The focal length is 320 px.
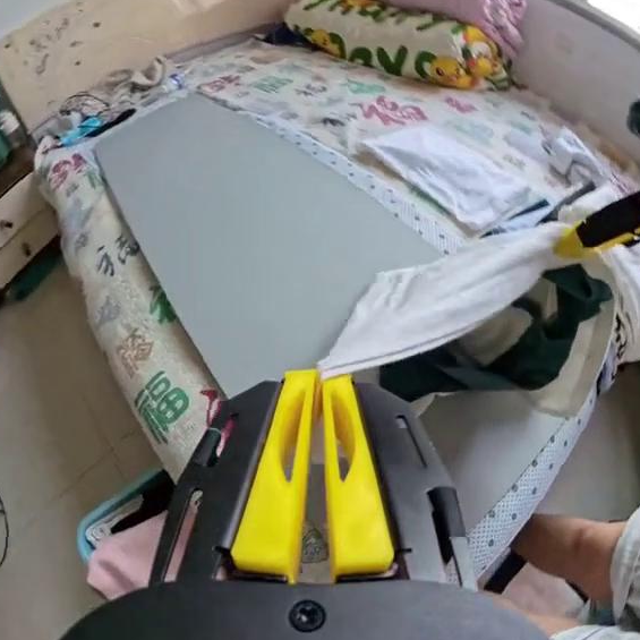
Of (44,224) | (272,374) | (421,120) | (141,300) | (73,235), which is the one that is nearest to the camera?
(272,374)

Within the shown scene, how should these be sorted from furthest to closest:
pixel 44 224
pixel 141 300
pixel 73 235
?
pixel 44 224 → pixel 73 235 → pixel 141 300

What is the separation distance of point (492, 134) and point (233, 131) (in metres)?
1.067

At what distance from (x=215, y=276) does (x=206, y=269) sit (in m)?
0.040

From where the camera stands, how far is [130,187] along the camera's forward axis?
99.8cm

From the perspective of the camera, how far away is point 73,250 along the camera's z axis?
0.916 m

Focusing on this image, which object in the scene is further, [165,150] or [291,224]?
[165,150]

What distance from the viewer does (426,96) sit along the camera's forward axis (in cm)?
132.7

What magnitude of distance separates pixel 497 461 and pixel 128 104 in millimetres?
2290

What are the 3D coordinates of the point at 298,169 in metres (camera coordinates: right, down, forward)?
(-0.066, -0.478, 0.963)

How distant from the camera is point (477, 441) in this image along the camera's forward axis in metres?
0.545

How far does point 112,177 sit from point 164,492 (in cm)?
116.4

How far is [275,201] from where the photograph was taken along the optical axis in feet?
2.910

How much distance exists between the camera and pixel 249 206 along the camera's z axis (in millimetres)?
882

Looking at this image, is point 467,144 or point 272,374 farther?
point 467,144

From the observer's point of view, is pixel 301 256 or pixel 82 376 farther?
pixel 82 376

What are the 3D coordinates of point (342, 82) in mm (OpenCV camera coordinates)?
(115, -1207, 1386)

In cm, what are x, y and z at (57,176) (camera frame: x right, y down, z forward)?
(-124.7, -74.6, 115.8)

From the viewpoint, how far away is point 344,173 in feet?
3.106

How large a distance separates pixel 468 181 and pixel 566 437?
77.8 centimetres

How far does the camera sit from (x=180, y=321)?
703mm

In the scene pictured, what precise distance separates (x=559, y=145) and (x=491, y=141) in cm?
29.8

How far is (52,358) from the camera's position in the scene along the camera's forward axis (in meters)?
1.405
